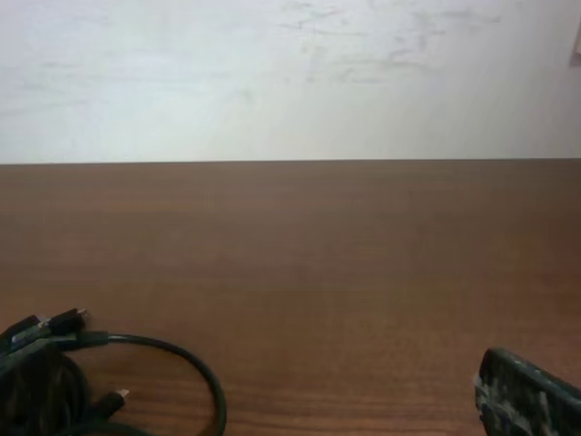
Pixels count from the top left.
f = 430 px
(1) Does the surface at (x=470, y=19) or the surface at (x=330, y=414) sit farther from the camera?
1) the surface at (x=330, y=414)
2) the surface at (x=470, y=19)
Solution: 2)
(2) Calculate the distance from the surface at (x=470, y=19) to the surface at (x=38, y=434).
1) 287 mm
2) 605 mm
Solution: 2)
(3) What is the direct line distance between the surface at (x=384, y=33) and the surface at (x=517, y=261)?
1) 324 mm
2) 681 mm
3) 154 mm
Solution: 1)
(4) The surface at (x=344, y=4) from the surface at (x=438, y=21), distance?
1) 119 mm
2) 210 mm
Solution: 1)
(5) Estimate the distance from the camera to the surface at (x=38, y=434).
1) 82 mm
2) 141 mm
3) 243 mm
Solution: 1)
